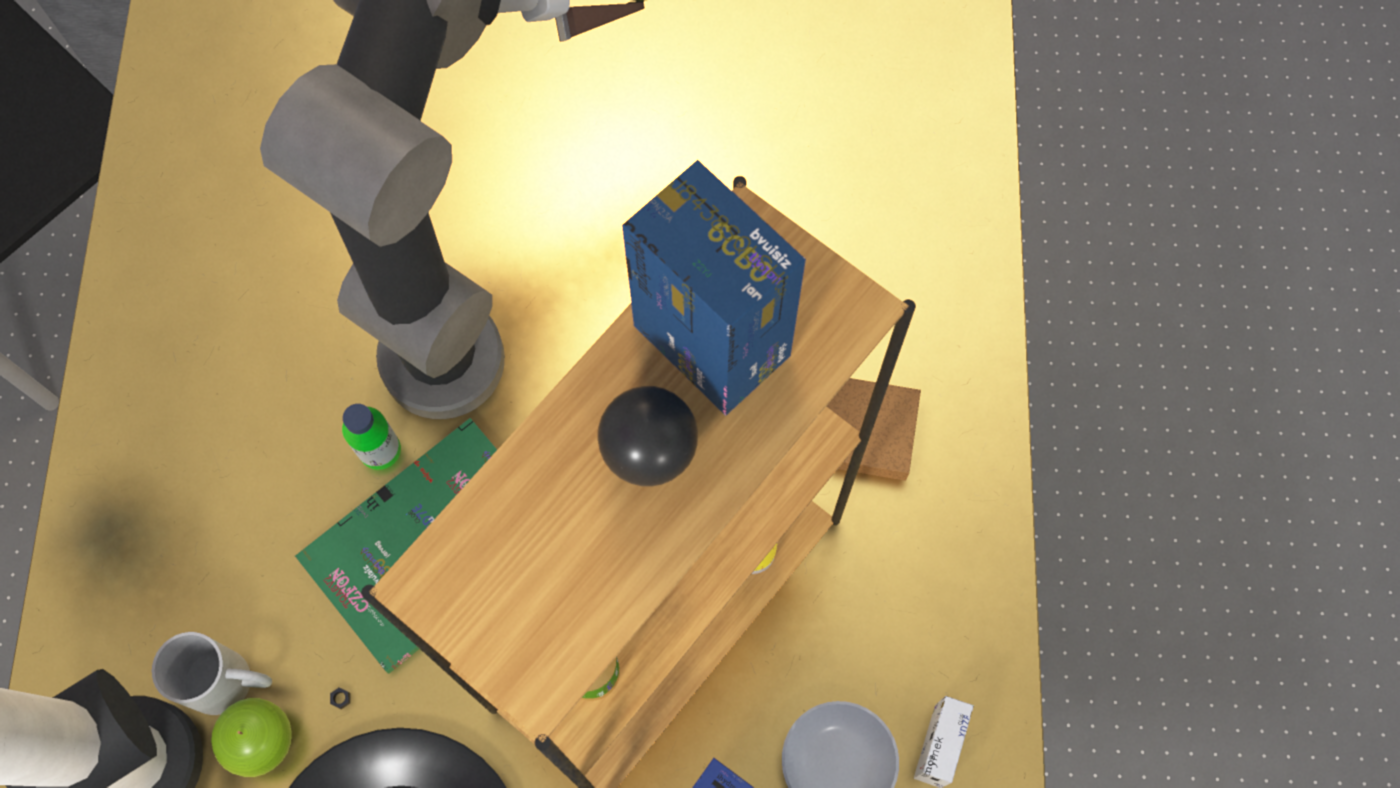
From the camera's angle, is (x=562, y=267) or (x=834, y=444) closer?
(x=834, y=444)

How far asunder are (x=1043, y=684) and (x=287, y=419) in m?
1.348

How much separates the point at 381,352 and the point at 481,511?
0.709 metres

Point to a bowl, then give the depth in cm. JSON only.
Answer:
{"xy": [840, 749], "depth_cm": 156.7}

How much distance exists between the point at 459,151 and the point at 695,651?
66.2 centimetres

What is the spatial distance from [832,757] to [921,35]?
2.880ft

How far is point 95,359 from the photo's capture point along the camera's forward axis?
5.621 ft

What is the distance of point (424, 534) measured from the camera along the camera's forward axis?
1.007m

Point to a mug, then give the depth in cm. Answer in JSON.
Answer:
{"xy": [198, 670], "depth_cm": 159.5}

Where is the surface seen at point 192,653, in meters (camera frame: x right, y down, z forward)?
(-0.533, 0.272, 1.576)

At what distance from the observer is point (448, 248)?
1757 millimetres

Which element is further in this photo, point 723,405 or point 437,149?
point 437,149

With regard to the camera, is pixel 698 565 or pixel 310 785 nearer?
pixel 698 565

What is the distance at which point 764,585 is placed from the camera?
1.620 meters

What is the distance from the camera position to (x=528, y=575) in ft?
3.273

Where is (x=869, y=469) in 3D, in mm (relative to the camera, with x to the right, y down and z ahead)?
(186, 83, 1648)

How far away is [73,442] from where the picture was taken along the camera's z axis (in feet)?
5.516

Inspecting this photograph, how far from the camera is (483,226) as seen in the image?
176.6cm

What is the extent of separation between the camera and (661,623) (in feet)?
4.256
